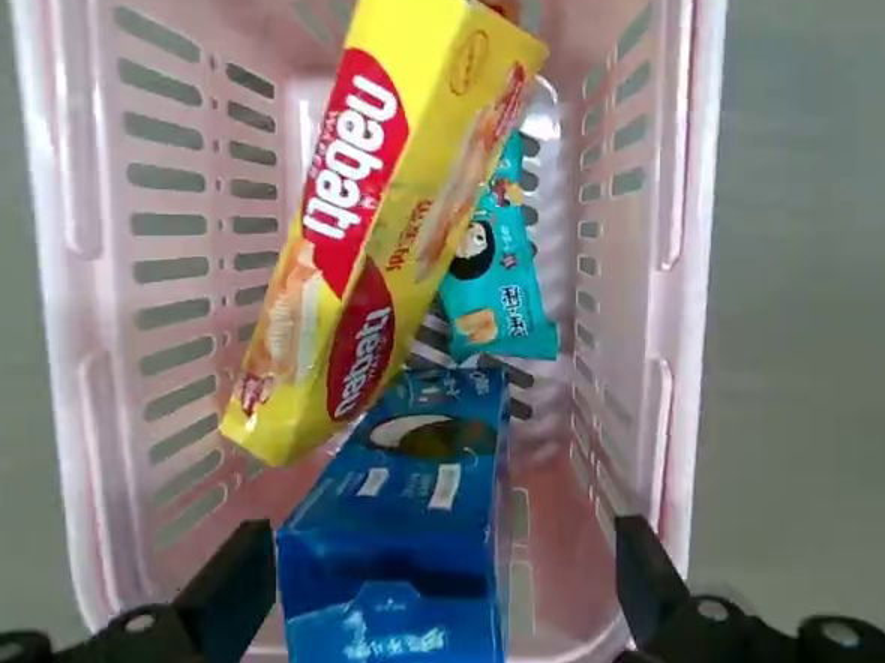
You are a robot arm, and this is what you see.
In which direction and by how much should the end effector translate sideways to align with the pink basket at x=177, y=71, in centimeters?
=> 10.6 centimeters left
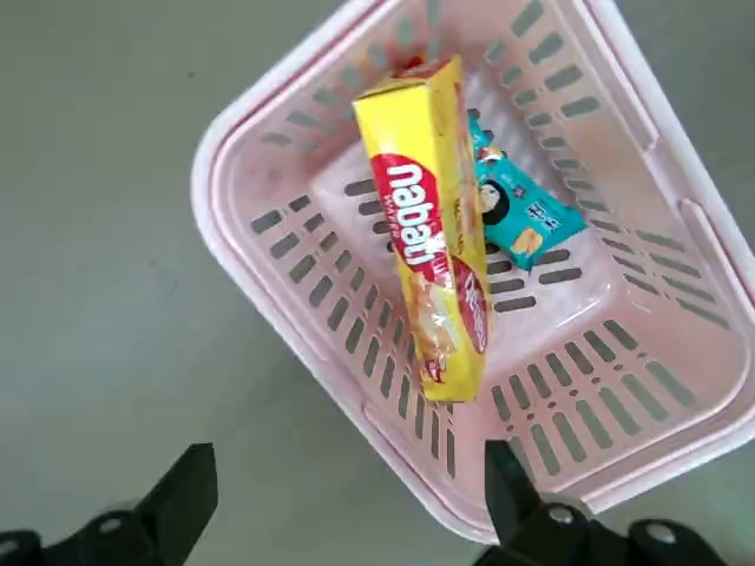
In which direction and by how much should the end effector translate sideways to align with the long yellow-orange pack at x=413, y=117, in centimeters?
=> 2.4 centimeters right
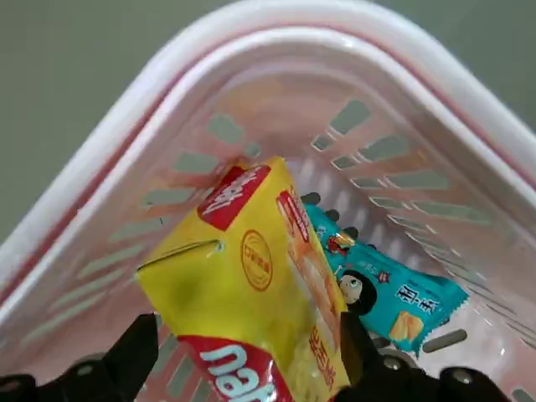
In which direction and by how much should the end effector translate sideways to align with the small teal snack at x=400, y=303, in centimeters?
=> 8.8 centimeters right
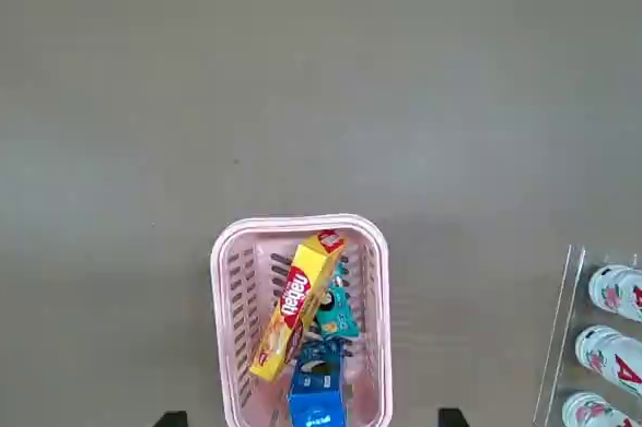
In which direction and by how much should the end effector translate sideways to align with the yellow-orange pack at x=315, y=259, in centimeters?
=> 2.2 centimeters left
